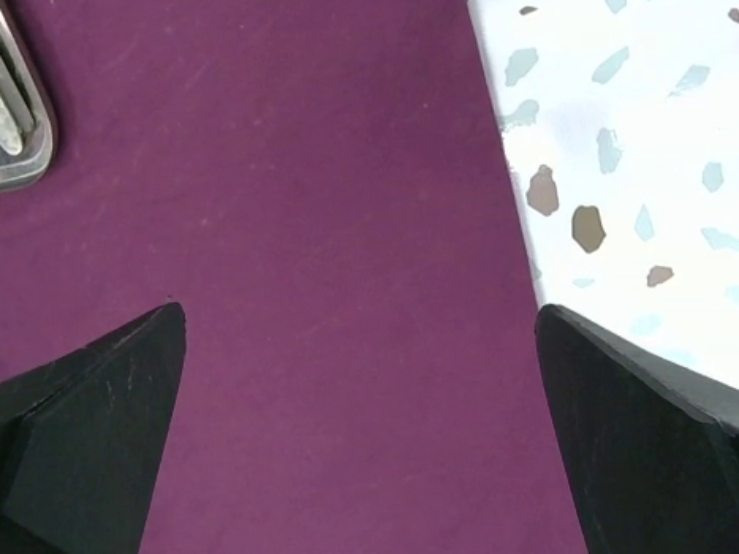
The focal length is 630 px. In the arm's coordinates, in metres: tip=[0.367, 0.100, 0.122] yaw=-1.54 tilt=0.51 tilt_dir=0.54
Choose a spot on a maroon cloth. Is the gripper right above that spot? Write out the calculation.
Maroon cloth: pixel (246, 24)
Where the gripper would land: (436, 173)
Gap right in the picture ≈ -0.075 m
Gap up in the picture ≈ 0.055 m
Picture right, in the arm's axes = (cos(yaw), sin(yaw)) = (cos(-1.54), sin(-1.54)) = (0.031, -1.000)
Picture up, in the arm's axes = (-sin(yaw), cos(yaw)) = (1.000, 0.031)
Move = gap right × picture right + gap up × picture up = -0.075 × (0.031, -1.000) + 0.055 × (1.000, 0.031) = (0.053, 0.077) m
New position = tip + move = (0.367, 0.100) + (0.053, 0.077) = (0.420, 0.177) m
Distance to move = √(0.053² + 0.077²) = 0.093 m
Lined up (within 0.02 m)? 0.093 ≥ 0.02, so no
